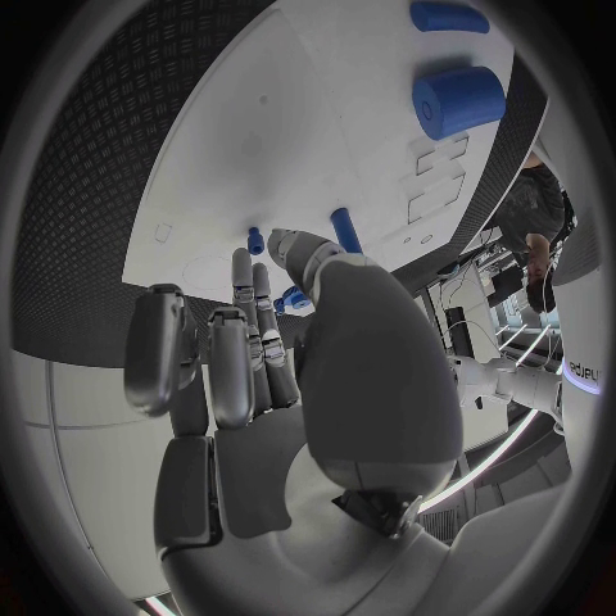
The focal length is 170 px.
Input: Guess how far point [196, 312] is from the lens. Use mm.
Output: 258 millimeters
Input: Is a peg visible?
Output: yep
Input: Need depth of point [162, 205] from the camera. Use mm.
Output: 92 millimeters
